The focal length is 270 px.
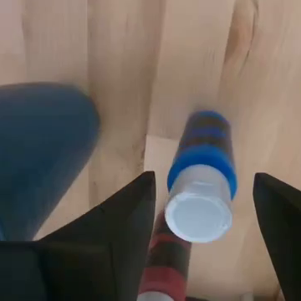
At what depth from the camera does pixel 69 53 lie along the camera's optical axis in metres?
0.193

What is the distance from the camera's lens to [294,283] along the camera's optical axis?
7.0cm

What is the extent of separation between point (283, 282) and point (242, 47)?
0.452ft

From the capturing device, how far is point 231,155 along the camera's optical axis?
0.134 meters

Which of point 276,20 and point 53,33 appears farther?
point 53,33

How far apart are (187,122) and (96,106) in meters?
0.069

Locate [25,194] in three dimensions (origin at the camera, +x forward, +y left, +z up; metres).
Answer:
(0.112, 0.048, -0.017)

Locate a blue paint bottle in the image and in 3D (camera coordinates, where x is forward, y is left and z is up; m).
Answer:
(200,179), at (0.106, -0.020, -0.011)

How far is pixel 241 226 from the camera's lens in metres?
0.216

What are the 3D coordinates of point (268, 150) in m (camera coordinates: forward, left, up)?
(0.186, -0.086, 0.000)

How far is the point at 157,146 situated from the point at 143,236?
12.6cm

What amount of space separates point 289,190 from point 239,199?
0.436 ft

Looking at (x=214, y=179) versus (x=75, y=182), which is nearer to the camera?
(x=214, y=179)

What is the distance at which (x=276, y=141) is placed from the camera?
0.596 feet

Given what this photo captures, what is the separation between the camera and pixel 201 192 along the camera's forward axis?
100 mm

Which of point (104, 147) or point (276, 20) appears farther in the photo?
point (104, 147)

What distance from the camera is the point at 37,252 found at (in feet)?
0.120

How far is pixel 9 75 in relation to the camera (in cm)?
21.2
